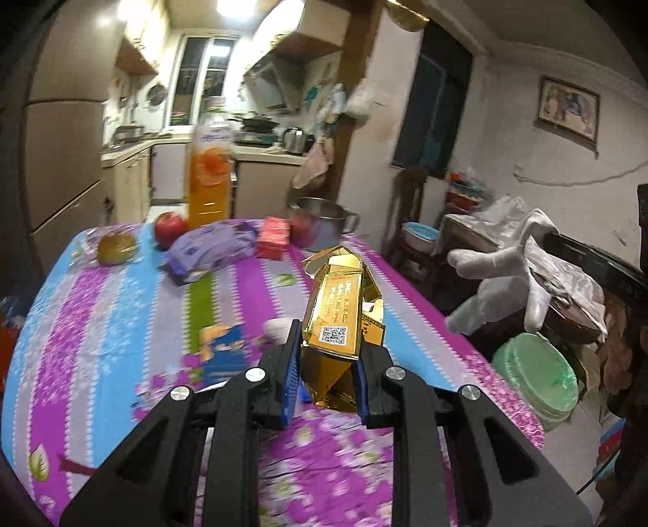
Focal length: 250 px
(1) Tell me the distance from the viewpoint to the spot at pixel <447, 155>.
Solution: The distance from the camera to the spot at pixel <447, 155> is 1.933 m.
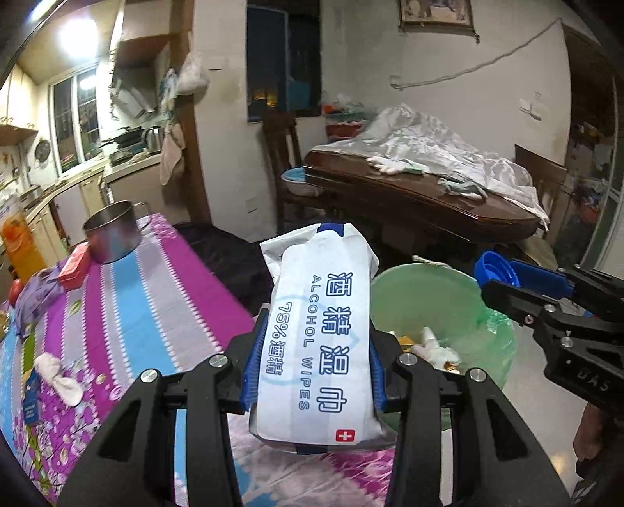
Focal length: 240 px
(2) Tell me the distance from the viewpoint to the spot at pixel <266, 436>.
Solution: The distance from the camera to the spot at pixel <266, 436> is 0.069 m.
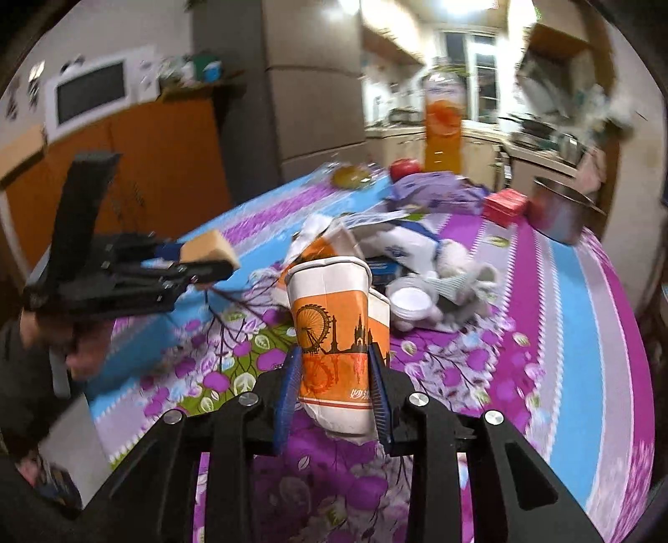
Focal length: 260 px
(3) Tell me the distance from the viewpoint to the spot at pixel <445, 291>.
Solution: The distance from the camera to the spot at pixel <445, 291> is 0.196 m.
